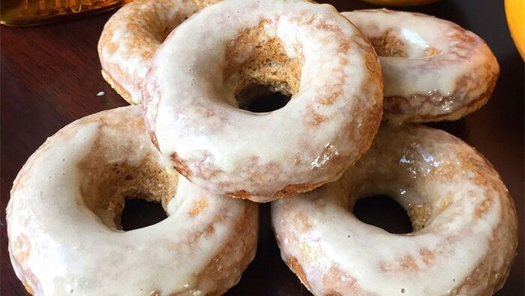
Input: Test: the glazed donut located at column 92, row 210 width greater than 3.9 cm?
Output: Yes
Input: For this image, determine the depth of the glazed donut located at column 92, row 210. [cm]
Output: 35.3 cm
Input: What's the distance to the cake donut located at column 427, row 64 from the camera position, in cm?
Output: 36.9 cm
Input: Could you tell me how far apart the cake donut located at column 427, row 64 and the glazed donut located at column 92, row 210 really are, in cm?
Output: 14.1 cm
